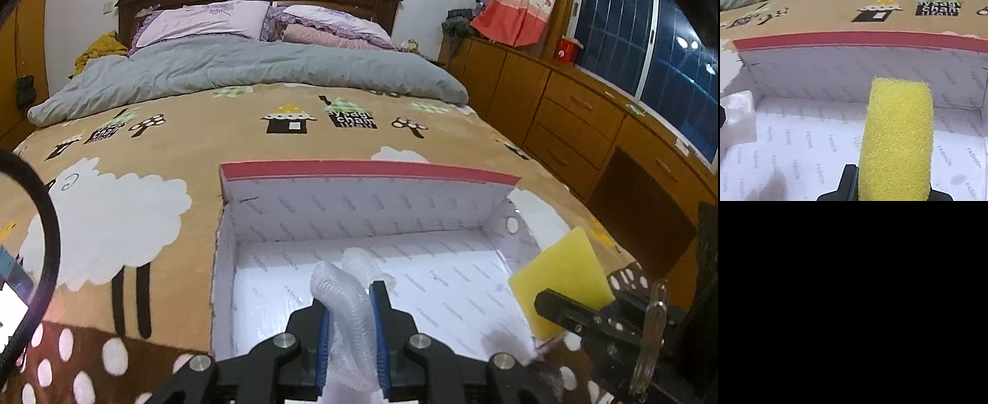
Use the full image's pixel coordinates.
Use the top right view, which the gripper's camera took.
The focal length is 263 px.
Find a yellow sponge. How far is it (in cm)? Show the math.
Pixel: (896, 155)
Edge pixels: (859, 159), (931, 164)
Size in pixels = sqrt((931 - 859)**2 + (164 - 159)**2) = 72 px
Actual size ~ 2.7 cm
Distance from the camera = focal length * actual size / size in pixels = 263 * 2.7 / 72 = 9.9 cm
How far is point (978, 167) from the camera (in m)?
0.21
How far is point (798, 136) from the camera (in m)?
0.26
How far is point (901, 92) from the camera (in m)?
0.11
